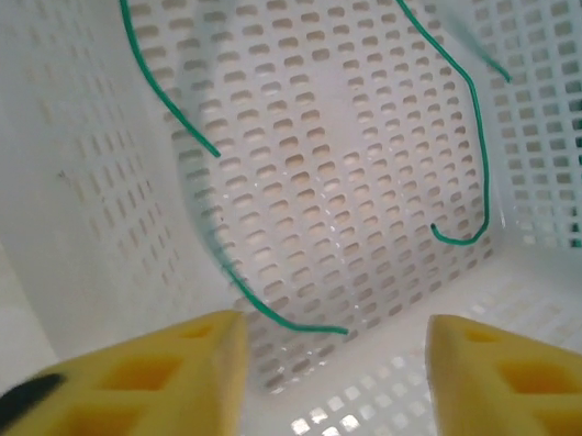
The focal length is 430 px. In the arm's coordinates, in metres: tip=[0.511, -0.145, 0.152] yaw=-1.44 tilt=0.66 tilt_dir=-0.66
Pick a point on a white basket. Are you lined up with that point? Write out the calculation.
White basket: pixel (335, 114)
Spot straight below the gripper: (208, 245)
Gap right in the picture: about 0.065 m
Gap up in the picture: about 0.065 m
Picture right, in the arm's axes = (cos(yaw), sin(yaw)) = (cos(-1.44), sin(-1.44)) = (0.130, -0.991)
Picture up, in the arm's axes = (-sin(yaw), cos(yaw)) = (0.991, 0.130)
Move = gap right * picture right + gap up * picture up = 0.065 * (0.130, -0.991) + 0.065 * (0.991, 0.130) = (0.073, -0.056) m
New position = tip + move = (0.511, -0.145) + (0.073, -0.056) = (0.584, -0.201) m
Length of the move = sqrt(0.073^2 + (-0.056)^2) = 0.092 m
Lined up (within 0.02 m)? 0.092 >= 0.02, so no
